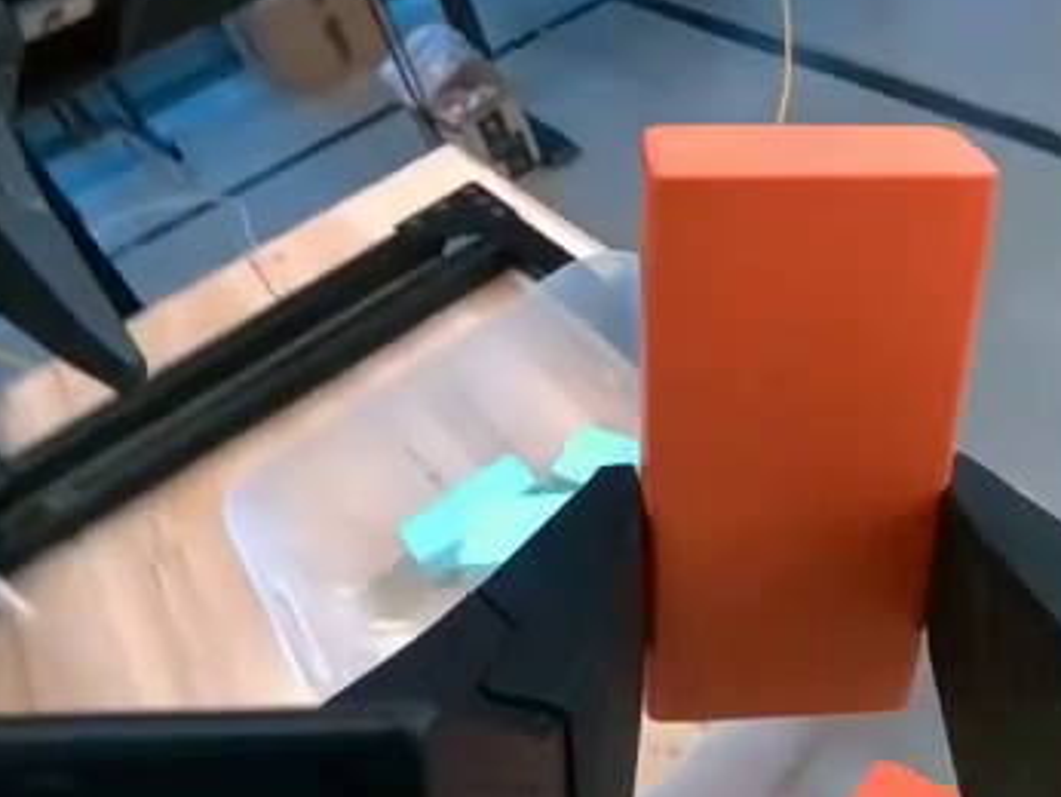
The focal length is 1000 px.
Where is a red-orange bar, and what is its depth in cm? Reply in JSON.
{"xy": [817, 225], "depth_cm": 8.1}
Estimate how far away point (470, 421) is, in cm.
51.8
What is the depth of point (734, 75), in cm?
270.0
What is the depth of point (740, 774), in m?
0.311
